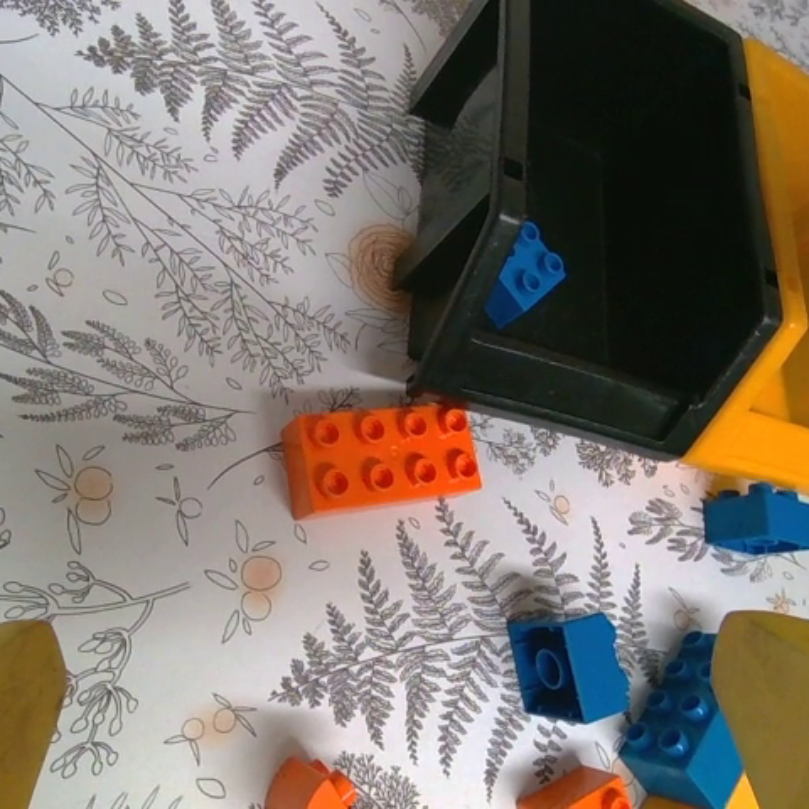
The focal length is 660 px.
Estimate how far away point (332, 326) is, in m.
0.245
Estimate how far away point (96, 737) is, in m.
0.177
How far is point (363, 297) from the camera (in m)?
0.255
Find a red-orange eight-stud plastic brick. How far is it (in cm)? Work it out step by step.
Position in the image: (385, 460)
Edges: (287, 469), (473, 440)
Size in pixels = sqrt((473 - 287)^2 + (469 - 440)^2) = 188 px
Actual size: about 6.6 cm
Distance = focal length * actual size / size in pixels = 660 * 6.6 / 188 = 23.2 cm
